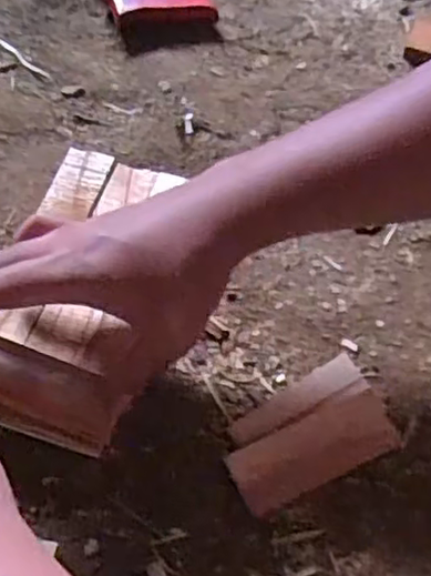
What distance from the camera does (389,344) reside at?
0.498 m

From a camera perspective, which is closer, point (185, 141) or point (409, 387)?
point (409, 387)

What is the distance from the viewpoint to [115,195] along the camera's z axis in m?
0.534

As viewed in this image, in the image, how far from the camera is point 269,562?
42.0cm

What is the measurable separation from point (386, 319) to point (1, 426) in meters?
0.257

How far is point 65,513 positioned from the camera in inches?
16.56

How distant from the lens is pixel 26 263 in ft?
1.270

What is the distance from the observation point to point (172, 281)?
39.1cm

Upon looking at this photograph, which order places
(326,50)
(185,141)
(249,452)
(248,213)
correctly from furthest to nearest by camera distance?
(326,50) > (185,141) > (249,452) > (248,213)

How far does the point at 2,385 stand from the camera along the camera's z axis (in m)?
0.426

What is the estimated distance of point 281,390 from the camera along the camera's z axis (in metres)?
0.475

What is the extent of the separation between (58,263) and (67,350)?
87 millimetres

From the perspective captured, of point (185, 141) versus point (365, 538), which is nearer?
point (365, 538)

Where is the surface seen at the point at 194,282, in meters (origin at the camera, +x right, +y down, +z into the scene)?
(-0.011, -0.003, 0.394)

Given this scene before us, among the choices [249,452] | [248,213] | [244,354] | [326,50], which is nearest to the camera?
[248,213]

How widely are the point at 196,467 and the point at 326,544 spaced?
8.1 cm

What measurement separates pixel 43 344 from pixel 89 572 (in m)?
0.132

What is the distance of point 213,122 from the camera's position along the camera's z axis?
0.580 meters

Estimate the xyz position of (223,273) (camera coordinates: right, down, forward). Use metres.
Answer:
(0.004, -0.008, 0.400)

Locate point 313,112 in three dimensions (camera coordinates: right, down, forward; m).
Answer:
(0.080, -0.144, 0.604)

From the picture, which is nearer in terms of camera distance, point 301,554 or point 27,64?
point 301,554

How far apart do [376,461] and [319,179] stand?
0.556 ft

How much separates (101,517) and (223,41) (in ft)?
1.341
